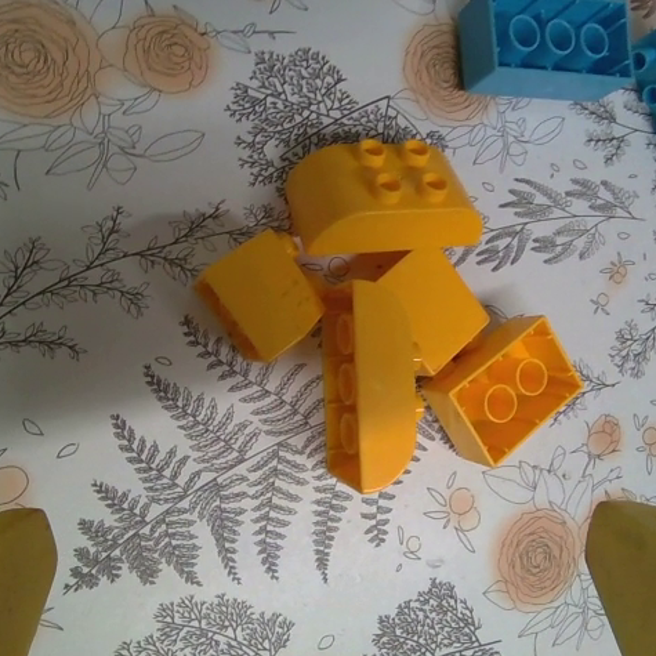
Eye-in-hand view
- Length of the yellow lego at (368, 196) (mm)? A rough figure will do. Don't use digits.
- fifty-eight millimetres
- Teleop here, how wide is the yellow lego at (368, 196) so I can set the jaws (mm)? A rough figure will do. Don't use digits.
- thirty-four millimetres
- Of the blue rectangular plastic brick at (540, 49) and the yellow lego at (368, 196), which is a longer way from the camera?
- the blue rectangular plastic brick
- In the actual world, the blue rectangular plastic brick at (540, 49) is how far from the yellow lego at (368, 196) (mm)? A rough figure will do. Don't use digits.
- one hundred millimetres
